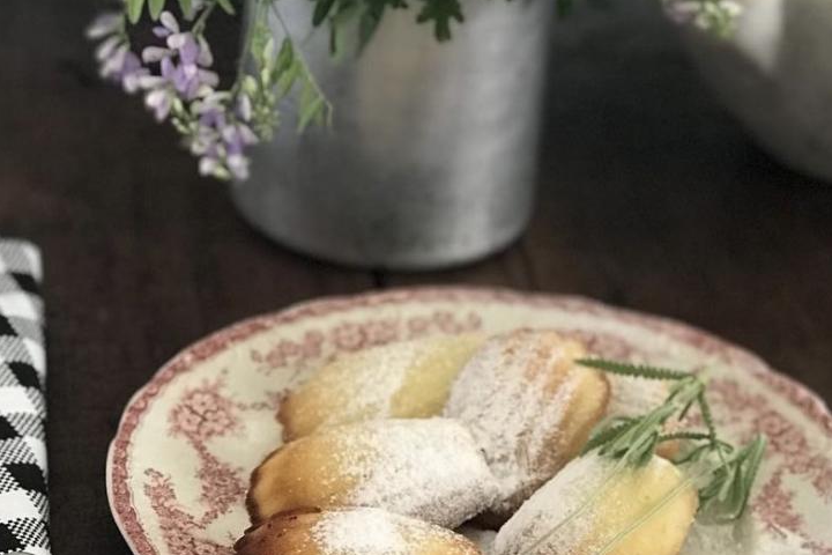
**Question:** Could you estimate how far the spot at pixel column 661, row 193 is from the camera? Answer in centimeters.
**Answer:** ~117.1cm

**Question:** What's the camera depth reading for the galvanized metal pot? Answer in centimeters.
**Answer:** ~102.9cm

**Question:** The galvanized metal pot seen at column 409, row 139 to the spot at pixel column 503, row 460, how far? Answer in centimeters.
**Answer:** ~18.1cm

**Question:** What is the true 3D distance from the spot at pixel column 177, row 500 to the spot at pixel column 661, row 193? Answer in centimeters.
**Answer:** ~36.0cm

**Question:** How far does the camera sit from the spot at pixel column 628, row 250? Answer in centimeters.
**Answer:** ~112.1cm

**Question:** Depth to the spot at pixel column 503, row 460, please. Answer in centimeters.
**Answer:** ~89.6cm

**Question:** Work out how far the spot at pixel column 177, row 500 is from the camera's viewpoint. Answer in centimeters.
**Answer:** ~87.4cm

